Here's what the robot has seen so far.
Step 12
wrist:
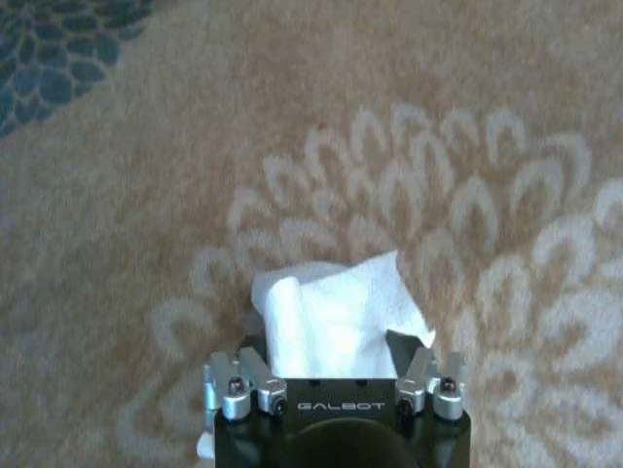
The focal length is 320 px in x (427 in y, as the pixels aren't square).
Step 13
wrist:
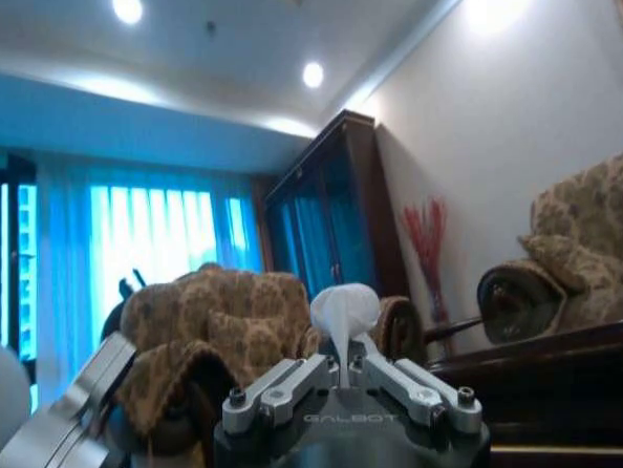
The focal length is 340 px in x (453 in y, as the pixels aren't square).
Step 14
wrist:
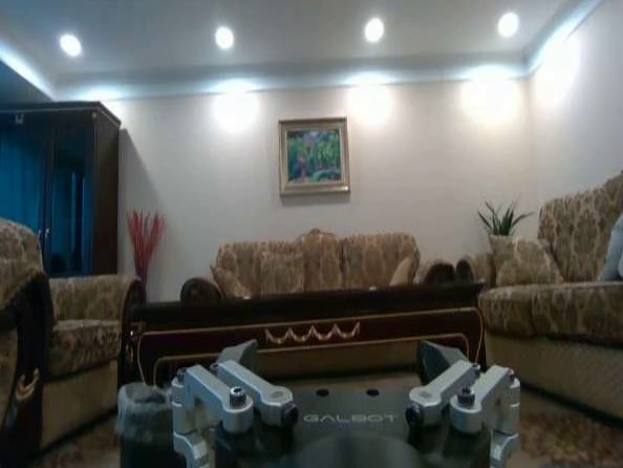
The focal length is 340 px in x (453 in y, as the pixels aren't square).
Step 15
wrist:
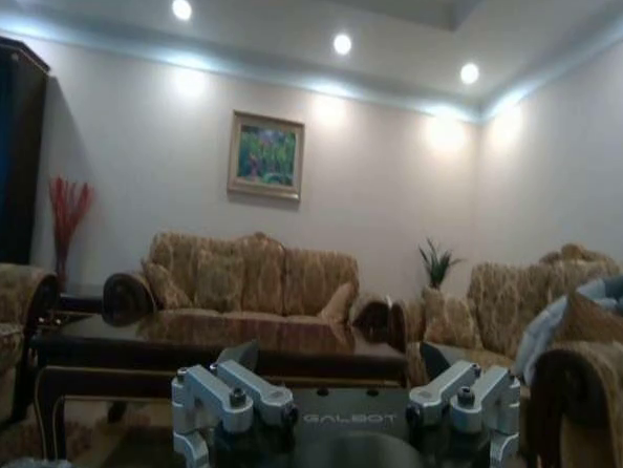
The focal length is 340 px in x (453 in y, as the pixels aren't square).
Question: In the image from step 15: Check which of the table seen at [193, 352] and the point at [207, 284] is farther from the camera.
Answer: the point at [207, 284]

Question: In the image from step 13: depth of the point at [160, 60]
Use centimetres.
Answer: about 281.8 centimeters

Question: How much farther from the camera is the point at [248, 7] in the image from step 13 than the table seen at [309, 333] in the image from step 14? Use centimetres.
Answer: 97.3 centimeters

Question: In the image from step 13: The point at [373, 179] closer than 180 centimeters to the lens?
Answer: no

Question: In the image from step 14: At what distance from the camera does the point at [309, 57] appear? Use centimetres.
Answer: about 386.9 centimeters

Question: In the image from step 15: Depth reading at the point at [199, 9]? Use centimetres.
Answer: about 323.6 centimeters

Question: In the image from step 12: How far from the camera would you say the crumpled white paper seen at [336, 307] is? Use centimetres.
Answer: about 23.2 centimeters

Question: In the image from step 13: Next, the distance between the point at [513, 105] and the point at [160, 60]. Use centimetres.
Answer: about 272.0 centimeters

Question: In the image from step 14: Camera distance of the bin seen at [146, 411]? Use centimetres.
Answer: about 102.6 centimeters

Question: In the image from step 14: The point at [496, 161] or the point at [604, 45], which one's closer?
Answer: the point at [604, 45]

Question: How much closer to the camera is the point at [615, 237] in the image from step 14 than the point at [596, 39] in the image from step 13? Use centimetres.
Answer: 46.2 centimeters

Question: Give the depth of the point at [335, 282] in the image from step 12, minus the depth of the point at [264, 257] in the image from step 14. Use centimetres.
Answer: -308.4 centimeters

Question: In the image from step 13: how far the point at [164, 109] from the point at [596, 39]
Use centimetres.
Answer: about 309.7 centimeters

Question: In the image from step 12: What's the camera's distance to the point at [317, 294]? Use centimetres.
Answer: about 23.4 centimeters

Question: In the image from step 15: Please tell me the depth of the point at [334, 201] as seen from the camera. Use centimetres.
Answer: about 383.7 centimeters

